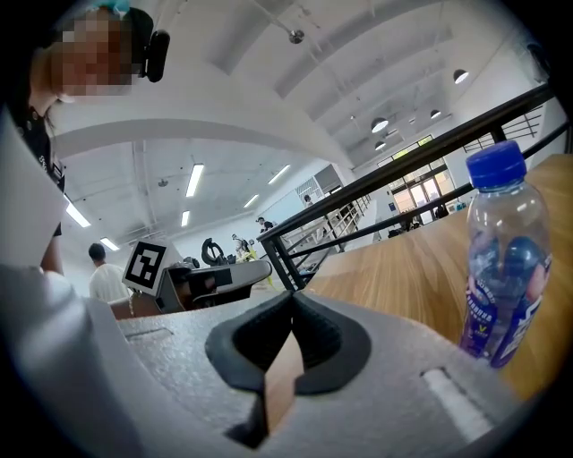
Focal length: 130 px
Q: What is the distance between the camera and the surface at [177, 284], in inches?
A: 5.3 inches
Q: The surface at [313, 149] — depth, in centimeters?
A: 282.1 centimeters
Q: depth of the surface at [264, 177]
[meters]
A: 5.875 meters
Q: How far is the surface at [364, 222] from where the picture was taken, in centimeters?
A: 357.8 centimeters
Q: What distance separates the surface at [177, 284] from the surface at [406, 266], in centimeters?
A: 51.0 centimeters
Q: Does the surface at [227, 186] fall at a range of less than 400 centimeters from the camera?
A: no
